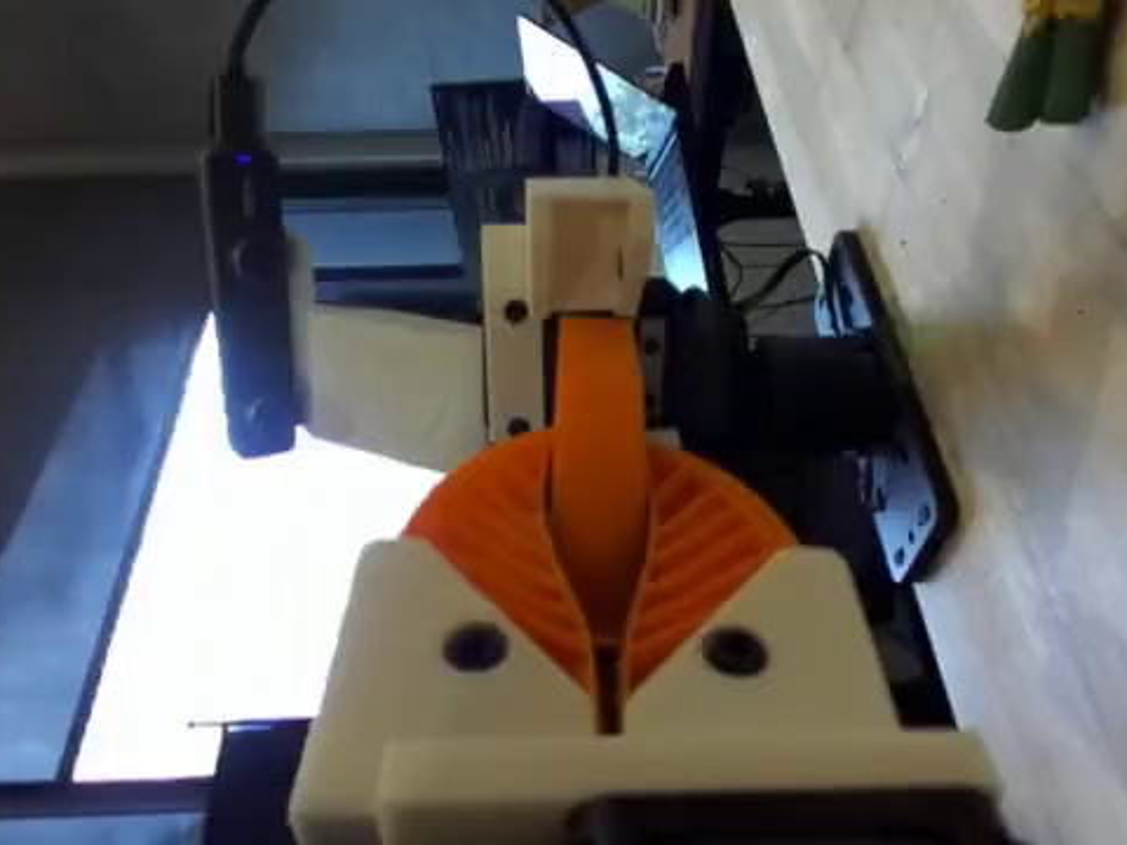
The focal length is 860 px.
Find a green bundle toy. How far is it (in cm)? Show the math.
Position in the image: (1057, 59)
Edge pixels: (1010, 59), (1105, 71)
Apparent span = √((1105 − 1010)² + (71 − 59)²) = 96 px
Actual span ≈ 2.9 cm
Distance from the camera = focal length × actual span / apparent span = 860 × 2.9 / 96 = 26.0 cm
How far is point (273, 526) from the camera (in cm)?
316.6
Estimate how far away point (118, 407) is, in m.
3.468
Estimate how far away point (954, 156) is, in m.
0.383
